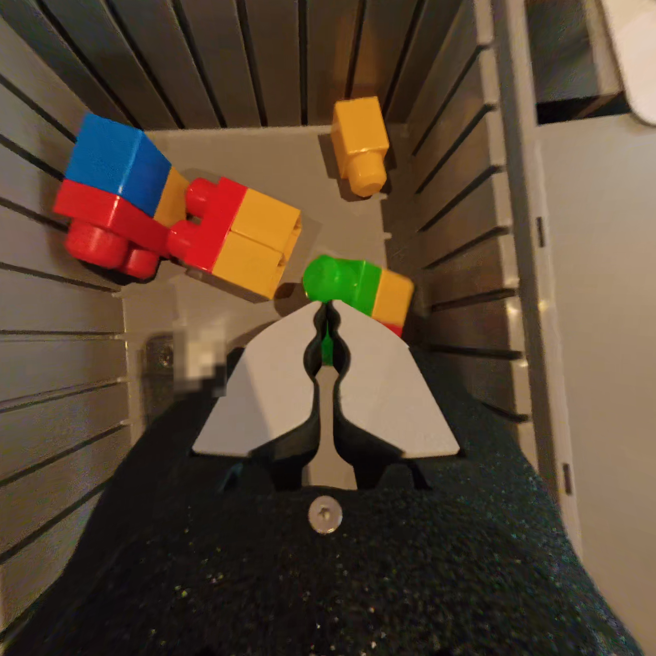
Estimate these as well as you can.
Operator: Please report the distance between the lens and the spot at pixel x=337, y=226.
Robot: Approx. 22.3 centimeters
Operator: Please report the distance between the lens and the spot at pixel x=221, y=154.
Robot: Approx. 21.8 centimeters
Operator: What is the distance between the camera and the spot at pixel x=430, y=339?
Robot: Approx. 21.9 centimeters
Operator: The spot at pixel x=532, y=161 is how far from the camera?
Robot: Approx. 13.2 centimeters
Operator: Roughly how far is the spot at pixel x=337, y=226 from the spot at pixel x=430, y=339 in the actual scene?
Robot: Approx. 11.8 centimeters
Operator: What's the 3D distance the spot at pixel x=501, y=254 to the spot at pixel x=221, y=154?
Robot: Approx. 21.4 centimeters
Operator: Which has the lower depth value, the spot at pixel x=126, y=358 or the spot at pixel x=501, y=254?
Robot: The spot at pixel x=501, y=254
